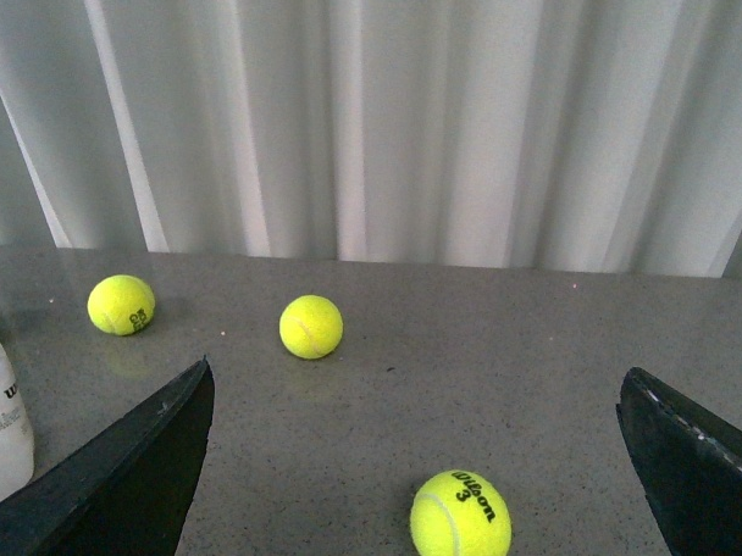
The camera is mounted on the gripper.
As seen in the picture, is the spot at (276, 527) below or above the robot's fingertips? below
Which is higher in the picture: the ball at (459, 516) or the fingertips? the fingertips
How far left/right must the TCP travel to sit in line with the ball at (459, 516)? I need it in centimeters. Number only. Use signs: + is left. -4.8
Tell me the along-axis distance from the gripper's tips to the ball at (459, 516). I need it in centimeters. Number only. 10.8
